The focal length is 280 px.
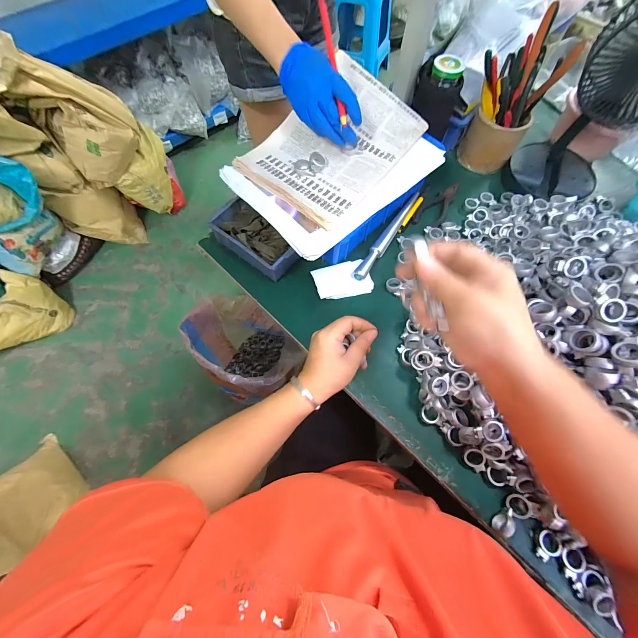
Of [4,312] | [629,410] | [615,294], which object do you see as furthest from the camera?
[4,312]

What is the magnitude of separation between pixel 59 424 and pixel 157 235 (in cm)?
93.7

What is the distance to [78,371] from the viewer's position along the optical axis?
1.247 meters

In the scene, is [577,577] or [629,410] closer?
[629,410]

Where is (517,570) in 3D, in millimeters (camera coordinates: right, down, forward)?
(142, 181, 199)

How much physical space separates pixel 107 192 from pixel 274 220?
1.213m

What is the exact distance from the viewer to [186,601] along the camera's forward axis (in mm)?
137

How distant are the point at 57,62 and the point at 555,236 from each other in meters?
1.973

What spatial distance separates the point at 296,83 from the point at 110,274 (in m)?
1.256

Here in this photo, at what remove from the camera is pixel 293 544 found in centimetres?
18.5

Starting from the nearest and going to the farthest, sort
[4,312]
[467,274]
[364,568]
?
[364,568] < [467,274] < [4,312]

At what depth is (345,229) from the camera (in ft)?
1.319

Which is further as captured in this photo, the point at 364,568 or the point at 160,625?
the point at 364,568

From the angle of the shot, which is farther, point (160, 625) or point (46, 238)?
point (46, 238)

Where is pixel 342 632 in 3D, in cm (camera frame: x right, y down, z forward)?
(1.1, 14.8, 13.1)

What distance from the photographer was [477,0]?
520mm

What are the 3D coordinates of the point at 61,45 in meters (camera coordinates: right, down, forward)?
(-1.117, -1.189, 1.204)

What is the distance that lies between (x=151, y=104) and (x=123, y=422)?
1.529 m

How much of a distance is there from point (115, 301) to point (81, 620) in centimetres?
146.4

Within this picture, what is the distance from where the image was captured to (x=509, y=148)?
0.526 m

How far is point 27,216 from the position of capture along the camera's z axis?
1.012 metres

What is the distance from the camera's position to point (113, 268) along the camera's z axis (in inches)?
49.59

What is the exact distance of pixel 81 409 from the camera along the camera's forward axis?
1249 mm
